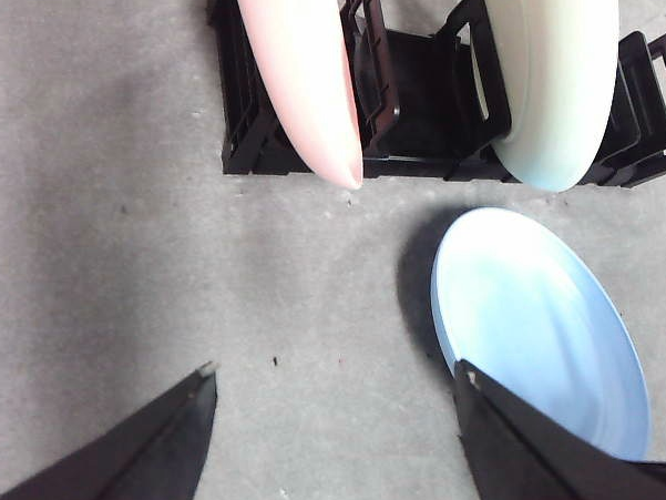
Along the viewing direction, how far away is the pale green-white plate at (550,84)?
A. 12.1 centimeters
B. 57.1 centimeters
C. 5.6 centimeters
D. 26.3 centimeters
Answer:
D
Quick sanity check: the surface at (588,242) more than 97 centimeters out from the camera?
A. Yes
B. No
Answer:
B
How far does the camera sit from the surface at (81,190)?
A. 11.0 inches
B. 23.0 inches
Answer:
A
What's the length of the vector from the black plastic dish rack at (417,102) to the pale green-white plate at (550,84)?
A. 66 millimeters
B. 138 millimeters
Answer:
B
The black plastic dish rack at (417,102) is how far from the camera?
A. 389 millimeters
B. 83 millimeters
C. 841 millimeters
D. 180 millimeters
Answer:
A
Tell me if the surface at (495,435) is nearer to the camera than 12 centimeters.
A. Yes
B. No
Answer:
A
